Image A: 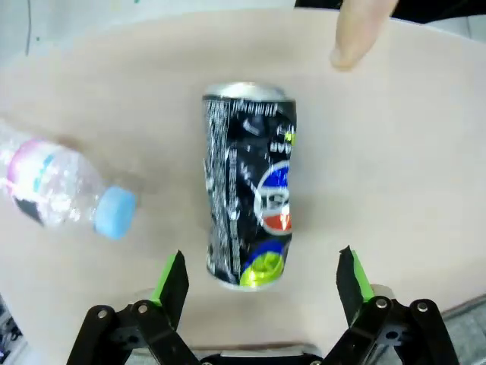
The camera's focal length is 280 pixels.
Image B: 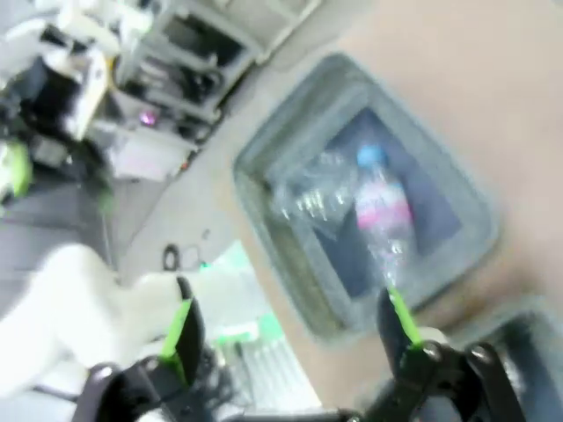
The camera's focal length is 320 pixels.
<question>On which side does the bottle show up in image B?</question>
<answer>right</answer>
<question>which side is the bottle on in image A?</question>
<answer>left</answer>
